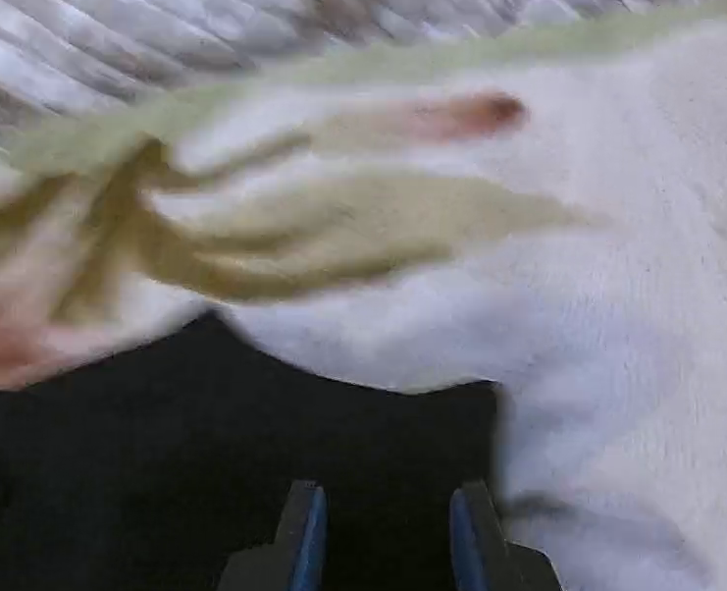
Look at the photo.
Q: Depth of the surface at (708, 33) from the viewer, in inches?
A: 9.3 in
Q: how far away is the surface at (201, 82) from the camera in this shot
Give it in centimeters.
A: 37.9 cm
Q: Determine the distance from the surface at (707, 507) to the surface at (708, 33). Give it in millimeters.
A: 230 mm
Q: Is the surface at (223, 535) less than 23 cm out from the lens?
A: yes
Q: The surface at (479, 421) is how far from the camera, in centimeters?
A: 14.7 cm
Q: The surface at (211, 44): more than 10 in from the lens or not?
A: yes
